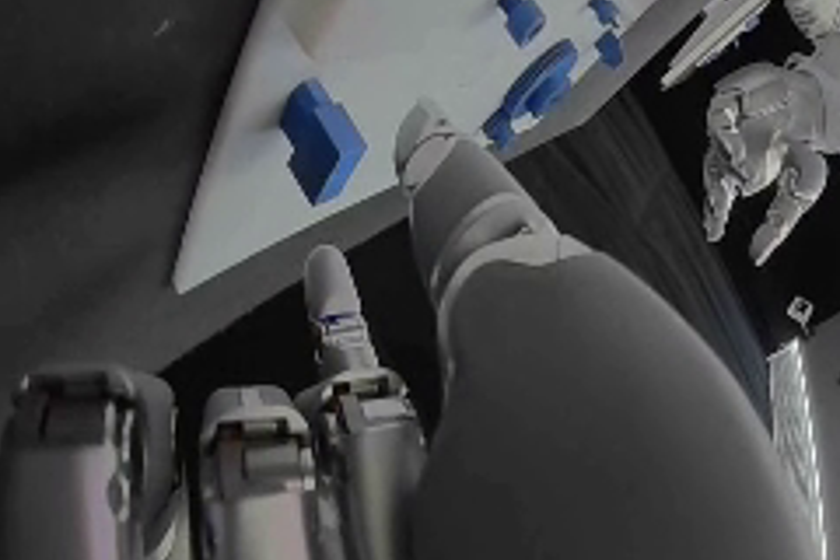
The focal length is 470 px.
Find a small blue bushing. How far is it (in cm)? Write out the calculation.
Pixel: (330, 148)
Endpoints: (290, 156), (351, 121)
Size in the image = sqrt((351 - 290)^2 + (156 - 121)^2) = 70 px
True size ≈ 2.0 cm
Depth = focal length * true size / size in the image = 470 * 2.0 / 70 = 13.4 cm
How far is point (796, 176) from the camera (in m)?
0.320
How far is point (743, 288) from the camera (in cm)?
289.0
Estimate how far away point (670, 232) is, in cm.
232.0
